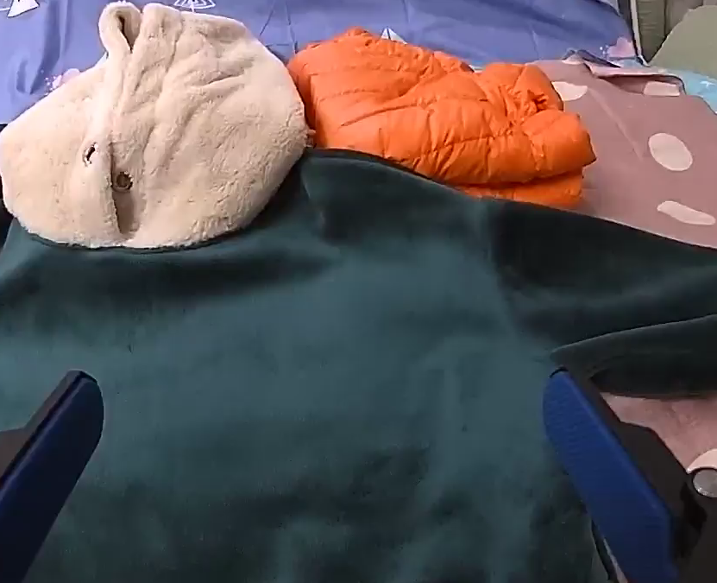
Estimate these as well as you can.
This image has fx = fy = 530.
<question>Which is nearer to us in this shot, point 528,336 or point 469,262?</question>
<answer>Point 528,336</answer>
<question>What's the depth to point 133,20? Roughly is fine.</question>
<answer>17 inches</answer>
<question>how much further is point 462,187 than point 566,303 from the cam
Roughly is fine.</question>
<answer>3 inches</answer>
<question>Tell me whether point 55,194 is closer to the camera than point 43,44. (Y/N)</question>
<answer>Y</answer>
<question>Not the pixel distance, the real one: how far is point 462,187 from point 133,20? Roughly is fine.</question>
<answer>13 inches</answer>
